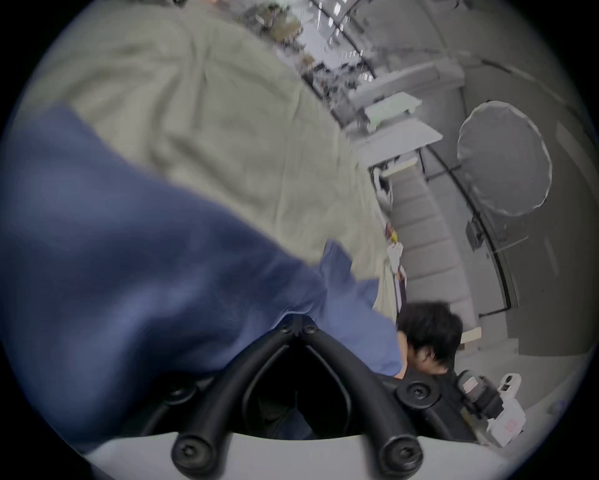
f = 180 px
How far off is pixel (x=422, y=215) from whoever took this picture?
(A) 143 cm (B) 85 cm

(B)

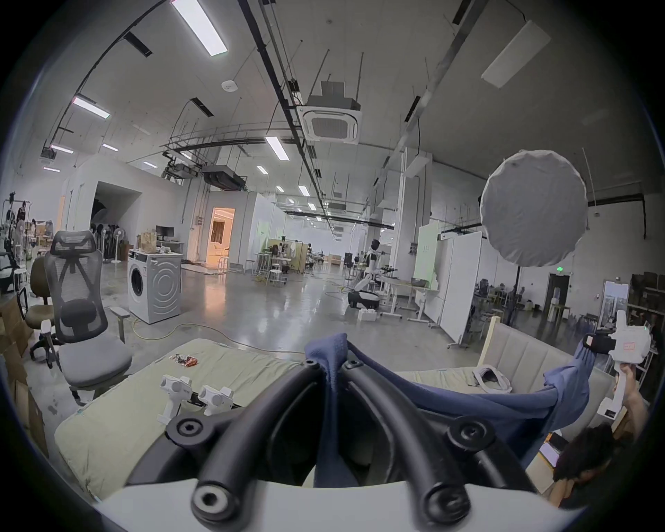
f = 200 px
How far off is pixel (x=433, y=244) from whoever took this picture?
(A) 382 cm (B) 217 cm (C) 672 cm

(A)

